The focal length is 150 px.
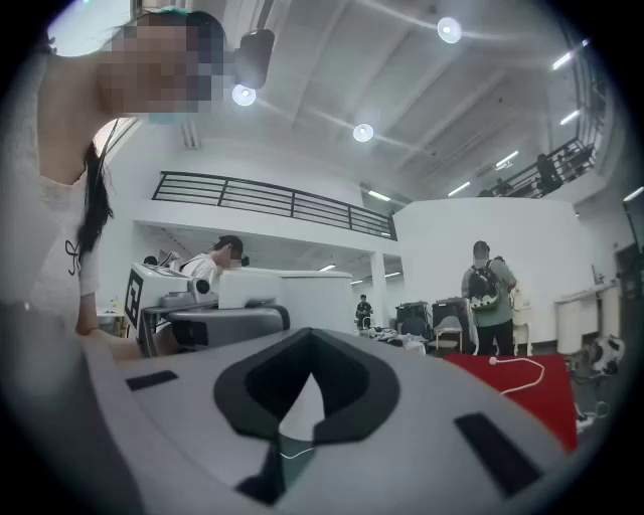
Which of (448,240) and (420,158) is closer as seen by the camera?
(448,240)

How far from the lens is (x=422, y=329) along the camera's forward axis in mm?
2005

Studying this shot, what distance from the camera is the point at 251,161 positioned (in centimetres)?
293.8

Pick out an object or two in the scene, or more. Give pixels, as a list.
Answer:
- red table [524,398]

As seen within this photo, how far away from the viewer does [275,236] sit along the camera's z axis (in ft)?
8.946

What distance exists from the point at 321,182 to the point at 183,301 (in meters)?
3.921

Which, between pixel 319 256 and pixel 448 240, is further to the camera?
pixel 319 256

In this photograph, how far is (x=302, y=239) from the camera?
9.497ft

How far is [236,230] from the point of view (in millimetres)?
2486

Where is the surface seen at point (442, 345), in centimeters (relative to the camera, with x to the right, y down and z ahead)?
(167.8, 120.1, 154.7)

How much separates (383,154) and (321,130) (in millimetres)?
2129

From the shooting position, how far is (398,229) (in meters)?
3.726

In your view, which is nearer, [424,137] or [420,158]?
[424,137]

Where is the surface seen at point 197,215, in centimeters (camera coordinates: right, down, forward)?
(-215.2, -73.8, 225.6)

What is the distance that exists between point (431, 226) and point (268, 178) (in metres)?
3.709

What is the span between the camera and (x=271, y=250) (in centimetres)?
364.2

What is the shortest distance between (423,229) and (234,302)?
12.749 ft

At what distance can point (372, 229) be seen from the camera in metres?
3.744
